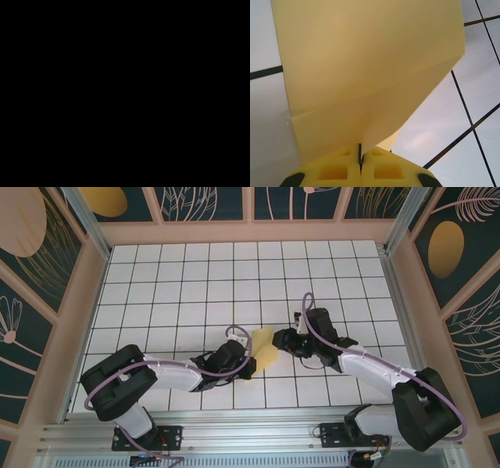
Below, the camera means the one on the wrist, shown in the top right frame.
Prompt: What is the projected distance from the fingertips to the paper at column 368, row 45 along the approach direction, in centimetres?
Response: 7.0

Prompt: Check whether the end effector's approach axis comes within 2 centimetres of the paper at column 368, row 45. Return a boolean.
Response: false

